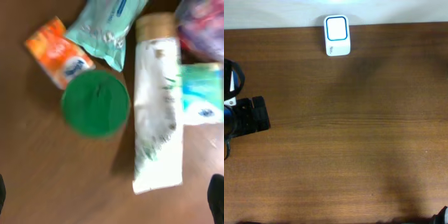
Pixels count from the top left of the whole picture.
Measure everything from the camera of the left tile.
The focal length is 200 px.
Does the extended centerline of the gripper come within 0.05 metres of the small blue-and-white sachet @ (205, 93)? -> No.
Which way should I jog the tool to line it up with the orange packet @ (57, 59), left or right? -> Left.
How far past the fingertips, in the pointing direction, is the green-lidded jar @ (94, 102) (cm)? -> 11.5 centimetres.
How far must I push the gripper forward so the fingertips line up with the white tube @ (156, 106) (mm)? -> 169 millimetres.
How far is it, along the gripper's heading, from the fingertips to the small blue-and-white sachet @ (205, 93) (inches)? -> 6.7 inches.
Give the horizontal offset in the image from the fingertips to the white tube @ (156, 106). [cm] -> Right by 6.7 centimetres.
